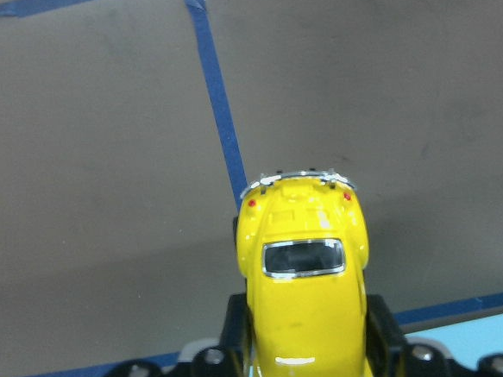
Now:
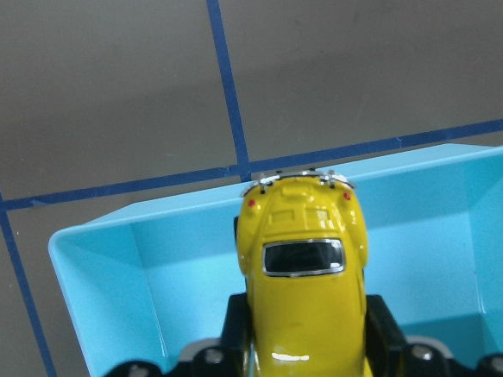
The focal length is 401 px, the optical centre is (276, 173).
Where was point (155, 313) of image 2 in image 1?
out of view
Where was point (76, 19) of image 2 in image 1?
[39, 160]
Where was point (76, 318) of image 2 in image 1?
out of view
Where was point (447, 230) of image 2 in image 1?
out of view
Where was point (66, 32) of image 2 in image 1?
[27, 177]
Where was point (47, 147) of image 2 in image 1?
[12, 320]
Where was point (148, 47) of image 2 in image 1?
[142, 195]
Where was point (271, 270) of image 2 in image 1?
moved
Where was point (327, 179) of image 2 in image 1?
moved
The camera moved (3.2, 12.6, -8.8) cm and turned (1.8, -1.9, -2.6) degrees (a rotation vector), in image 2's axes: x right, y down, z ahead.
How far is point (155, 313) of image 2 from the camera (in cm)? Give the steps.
Match in image 1: out of view, so can't triangulate
Depth: about 38.3 cm
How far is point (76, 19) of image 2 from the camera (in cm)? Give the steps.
Match in image 1: (39, 160)
Lens distortion: small
Corrected for the turn = (39, 160) rotated by (-1.8, 1.9, 2.6) degrees = (57, 162)
Shift in y = 162 - 19 = 143 px
Pixels from centre = 162 - 173 = -11 px
Depth = (focal length * move down - pixels from centre * move ahead) / shift = (401 * 12.6 - (-11) * (-8.8)) / 143 = (5052.6 - 96.8) / 143 = 4955.8 / 143 = 34.7 cm
